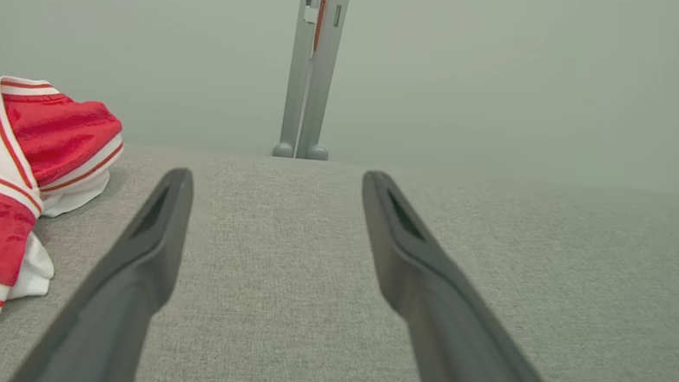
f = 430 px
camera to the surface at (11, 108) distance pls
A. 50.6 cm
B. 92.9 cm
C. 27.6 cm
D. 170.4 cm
C

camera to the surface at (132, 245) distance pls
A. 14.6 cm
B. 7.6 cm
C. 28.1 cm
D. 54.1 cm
B

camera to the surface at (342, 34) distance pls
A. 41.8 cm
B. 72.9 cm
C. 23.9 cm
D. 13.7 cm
B

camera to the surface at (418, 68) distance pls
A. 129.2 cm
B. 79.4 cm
B

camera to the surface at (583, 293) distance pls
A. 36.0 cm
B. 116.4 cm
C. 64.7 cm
A

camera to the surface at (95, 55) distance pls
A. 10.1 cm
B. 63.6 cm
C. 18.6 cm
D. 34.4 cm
B

